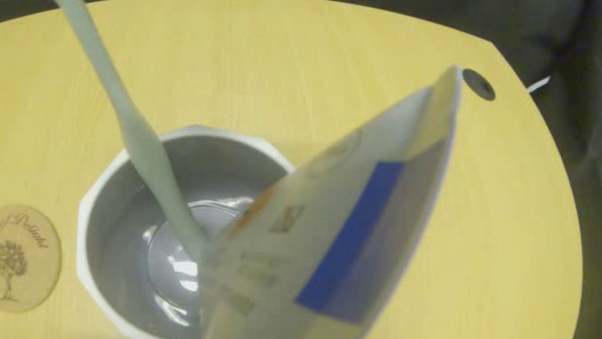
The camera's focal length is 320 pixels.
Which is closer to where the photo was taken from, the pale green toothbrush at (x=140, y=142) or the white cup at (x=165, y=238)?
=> It's the pale green toothbrush.
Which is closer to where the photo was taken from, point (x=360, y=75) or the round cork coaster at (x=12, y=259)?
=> It's the round cork coaster at (x=12, y=259).
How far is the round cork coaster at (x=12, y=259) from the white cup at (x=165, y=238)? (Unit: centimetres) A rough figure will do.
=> Close to 13 cm.
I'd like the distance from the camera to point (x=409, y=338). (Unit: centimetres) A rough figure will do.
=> Its depth is about 19 cm.
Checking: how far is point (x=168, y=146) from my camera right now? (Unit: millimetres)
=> Its depth is about 99 mm.
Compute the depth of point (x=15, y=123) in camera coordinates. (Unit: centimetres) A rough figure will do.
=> Its depth is about 19 cm.
